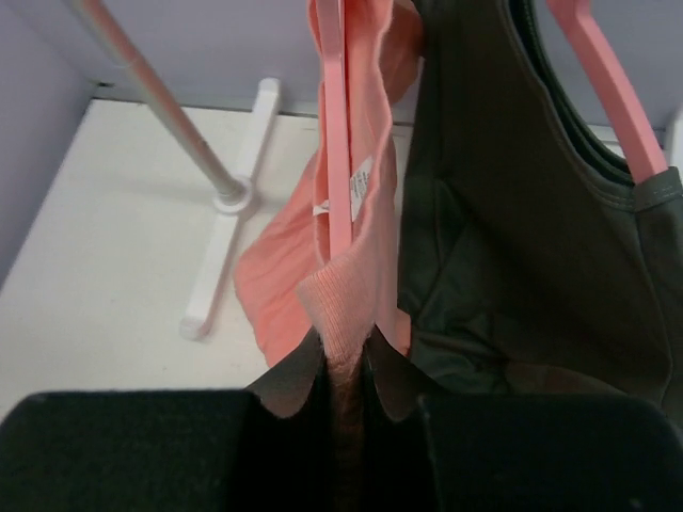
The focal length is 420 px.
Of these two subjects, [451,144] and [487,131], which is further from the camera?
[451,144]

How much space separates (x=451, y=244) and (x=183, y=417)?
1.549 ft

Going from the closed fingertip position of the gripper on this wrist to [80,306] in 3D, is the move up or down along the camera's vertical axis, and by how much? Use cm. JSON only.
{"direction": "down", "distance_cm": 4.1}

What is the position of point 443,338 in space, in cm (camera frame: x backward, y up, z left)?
(-45.1, -8.2, -10.0)

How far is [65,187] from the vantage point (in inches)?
24.58

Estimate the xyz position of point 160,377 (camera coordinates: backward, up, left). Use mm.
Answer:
(-503, -138, 228)

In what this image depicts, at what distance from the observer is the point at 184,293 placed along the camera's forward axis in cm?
53.5

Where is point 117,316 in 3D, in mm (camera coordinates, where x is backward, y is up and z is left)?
(-539, -69, 301)

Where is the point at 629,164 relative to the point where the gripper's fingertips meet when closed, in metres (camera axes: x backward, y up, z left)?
(-0.052, 0.065, -0.137)

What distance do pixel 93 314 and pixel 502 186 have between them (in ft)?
1.707

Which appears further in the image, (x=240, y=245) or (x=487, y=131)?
(x=240, y=245)

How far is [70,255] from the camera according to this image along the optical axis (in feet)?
1.910

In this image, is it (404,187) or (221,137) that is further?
(221,137)

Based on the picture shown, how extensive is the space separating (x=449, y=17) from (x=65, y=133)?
642mm

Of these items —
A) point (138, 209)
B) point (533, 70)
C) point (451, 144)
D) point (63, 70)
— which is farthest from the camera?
point (63, 70)

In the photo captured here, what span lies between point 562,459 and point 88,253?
2.191 feet

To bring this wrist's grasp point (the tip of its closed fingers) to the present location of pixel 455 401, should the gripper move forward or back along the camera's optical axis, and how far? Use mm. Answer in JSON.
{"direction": "back", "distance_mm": 115}

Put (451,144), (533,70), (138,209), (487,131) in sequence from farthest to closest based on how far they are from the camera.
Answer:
(138,209)
(451,144)
(487,131)
(533,70)

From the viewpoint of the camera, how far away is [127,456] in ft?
0.102

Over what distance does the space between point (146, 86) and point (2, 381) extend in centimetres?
44.9

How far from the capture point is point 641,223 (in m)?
0.200

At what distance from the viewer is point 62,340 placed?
0.540 m

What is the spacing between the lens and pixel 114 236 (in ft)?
1.907

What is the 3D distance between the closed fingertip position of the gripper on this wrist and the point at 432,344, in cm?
32.6

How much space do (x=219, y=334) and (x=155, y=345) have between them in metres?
0.084

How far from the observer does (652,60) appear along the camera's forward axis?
1.434ft

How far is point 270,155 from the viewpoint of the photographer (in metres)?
0.585
